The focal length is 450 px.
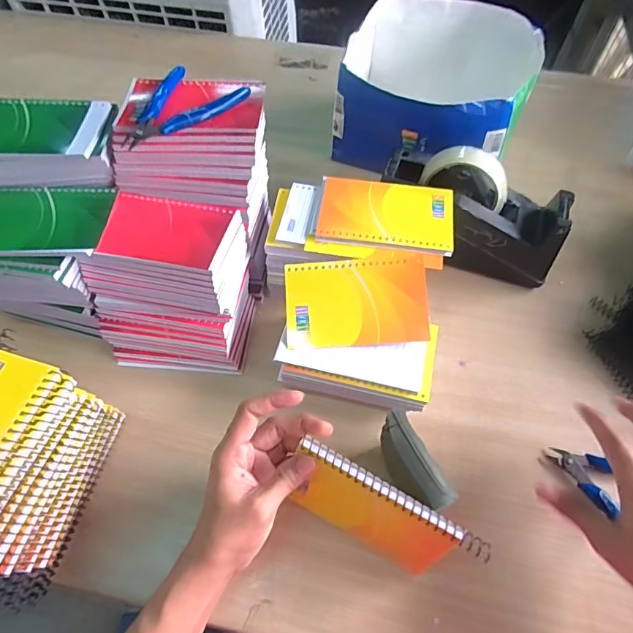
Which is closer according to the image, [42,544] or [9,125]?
[42,544]

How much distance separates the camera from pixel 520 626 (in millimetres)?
346

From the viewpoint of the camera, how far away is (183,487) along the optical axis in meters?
0.422

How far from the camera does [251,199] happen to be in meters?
0.438

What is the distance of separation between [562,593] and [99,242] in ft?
1.569

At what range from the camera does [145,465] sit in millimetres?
423

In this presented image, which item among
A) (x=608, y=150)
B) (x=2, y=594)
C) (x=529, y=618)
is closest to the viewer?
(x=2, y=594)

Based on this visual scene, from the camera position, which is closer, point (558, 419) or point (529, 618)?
point (529, 618)

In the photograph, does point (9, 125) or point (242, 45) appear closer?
point (9, 125)

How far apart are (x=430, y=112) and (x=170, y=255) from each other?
0.328 m

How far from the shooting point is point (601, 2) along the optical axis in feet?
5.598

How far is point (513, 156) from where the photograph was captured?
620 mm

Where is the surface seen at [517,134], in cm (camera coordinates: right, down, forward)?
(29.7, -26.8, 66.6)

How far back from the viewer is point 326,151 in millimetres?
650

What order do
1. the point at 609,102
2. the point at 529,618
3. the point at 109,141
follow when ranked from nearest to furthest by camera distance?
the point at 529,618, the point at 109,141, the point at 609,102

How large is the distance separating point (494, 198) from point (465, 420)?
23.5 centimetres

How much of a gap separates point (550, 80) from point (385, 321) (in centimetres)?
64.7

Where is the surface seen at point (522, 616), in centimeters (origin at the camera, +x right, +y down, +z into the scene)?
(16.0, 23.3, 35.0)

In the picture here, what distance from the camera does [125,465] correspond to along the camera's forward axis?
0.419m

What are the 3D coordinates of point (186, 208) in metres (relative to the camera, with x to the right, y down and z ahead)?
(-0.124, -0.103, 0.429)

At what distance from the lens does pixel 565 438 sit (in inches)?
16.53

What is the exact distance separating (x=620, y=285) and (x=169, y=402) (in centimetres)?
51.6

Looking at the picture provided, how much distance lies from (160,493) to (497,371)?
35.0 centimetres
